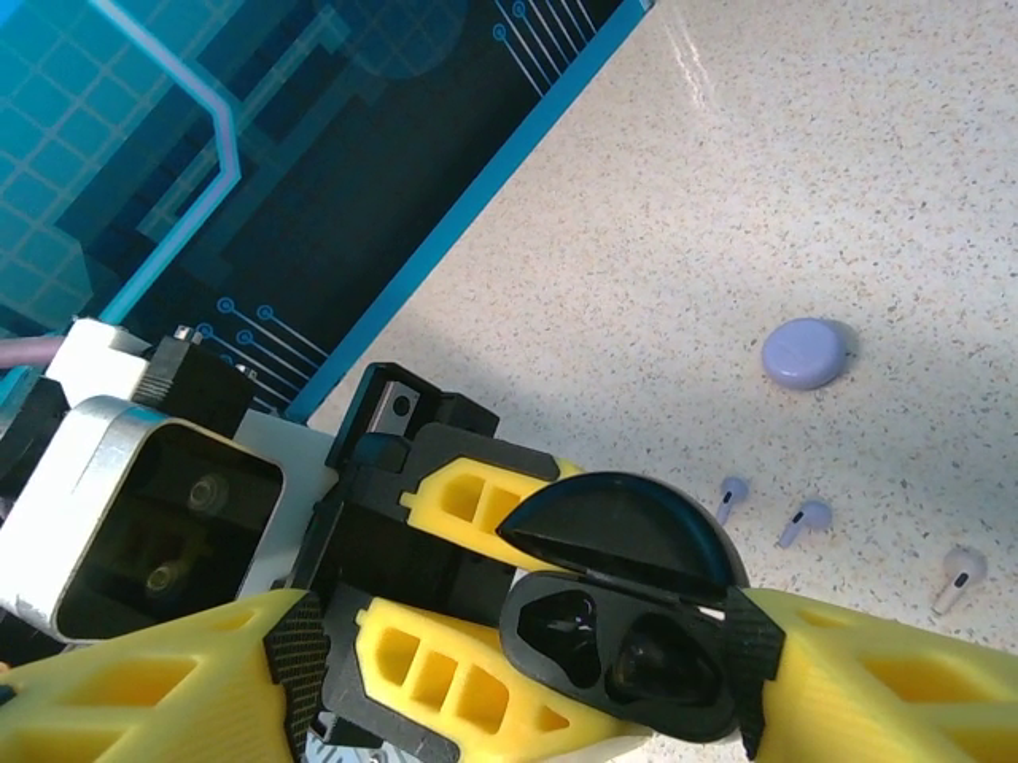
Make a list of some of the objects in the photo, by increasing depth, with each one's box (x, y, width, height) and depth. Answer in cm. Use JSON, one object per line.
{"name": "gray earbud", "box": [932, 547, 56, 68], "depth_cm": 29.9}
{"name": "purple earbud", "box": [778, 501, 54, 47], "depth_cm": 34.3}

